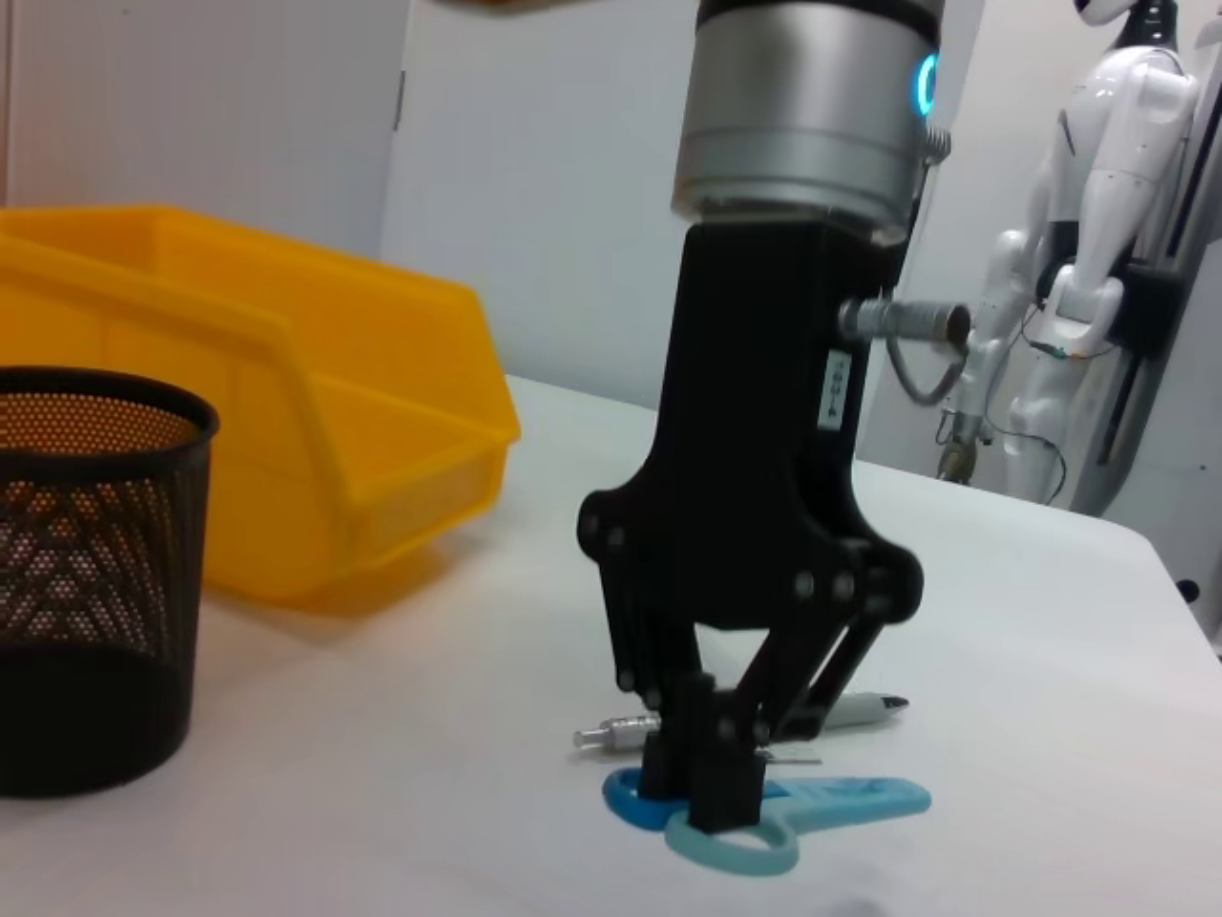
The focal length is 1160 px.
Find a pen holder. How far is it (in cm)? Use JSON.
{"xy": [86, 575], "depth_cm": 31.8}
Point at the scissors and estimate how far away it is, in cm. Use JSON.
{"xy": [841, 805], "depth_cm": 34.7}
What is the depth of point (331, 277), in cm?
55.4
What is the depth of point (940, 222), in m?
2.442
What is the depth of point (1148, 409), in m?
1.900
